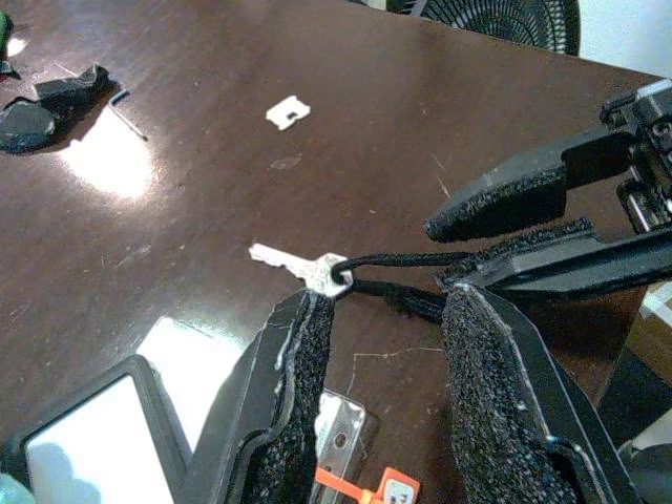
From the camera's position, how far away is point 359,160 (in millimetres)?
223

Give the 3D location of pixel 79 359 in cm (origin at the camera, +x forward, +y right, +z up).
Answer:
(18.6, -11.2, -4.7)

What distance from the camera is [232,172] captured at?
0.764 ft

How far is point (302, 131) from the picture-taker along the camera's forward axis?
241 mm

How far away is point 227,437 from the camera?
0.213ft

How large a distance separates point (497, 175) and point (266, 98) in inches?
6.46

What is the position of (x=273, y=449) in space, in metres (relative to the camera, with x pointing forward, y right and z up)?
(0.065, -0.010, -0.030)

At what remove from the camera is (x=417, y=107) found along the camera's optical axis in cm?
23.5

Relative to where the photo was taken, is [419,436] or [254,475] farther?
[419,436]

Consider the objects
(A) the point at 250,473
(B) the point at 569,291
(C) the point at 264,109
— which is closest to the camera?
(A) the point at 250,473

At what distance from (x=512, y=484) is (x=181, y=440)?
128 millimetres

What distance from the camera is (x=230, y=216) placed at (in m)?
0.22

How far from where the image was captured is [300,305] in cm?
9.5

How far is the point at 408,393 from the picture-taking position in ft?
0.52

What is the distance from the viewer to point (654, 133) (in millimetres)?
125

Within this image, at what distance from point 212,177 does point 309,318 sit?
0.17 meters

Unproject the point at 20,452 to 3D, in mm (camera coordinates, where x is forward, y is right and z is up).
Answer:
(160, -118, -75)

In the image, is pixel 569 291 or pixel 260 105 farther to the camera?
pixel 260 105

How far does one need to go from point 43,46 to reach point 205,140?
7.97 inches

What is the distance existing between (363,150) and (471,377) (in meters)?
0.16

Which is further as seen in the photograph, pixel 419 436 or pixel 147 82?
pixel 147 82

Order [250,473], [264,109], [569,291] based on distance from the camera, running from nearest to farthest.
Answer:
[250,473], [569,291], [264,109]

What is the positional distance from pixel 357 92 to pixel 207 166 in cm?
9.6
